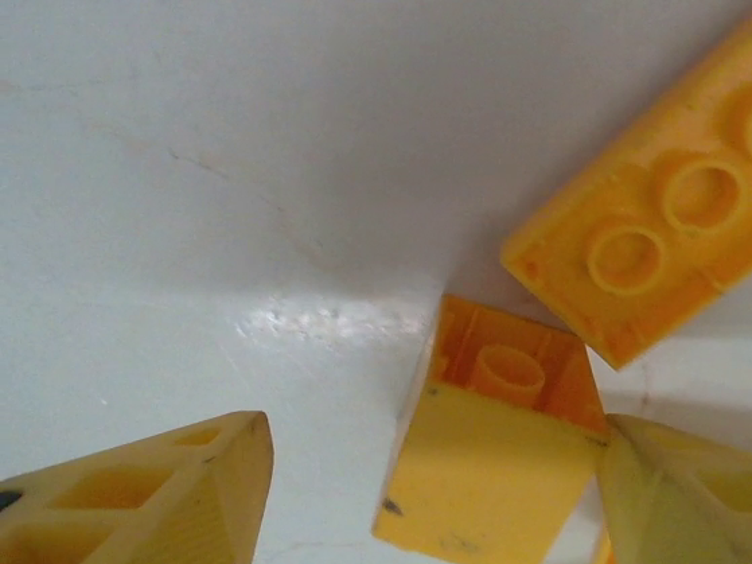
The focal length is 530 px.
> Reading the image from left to right, which do you come to first, the longer yellow brick at (x=686, y=210) or the small yellow brick at (x=491, y=461)?
[A] the small yellow brick
[B] the longer yellow brick
A
> A crop window starts centred on the image; to move it farther from the small yellow brick at (x=491, y=461), should it slide left or right?
[A] right
[B] left
B
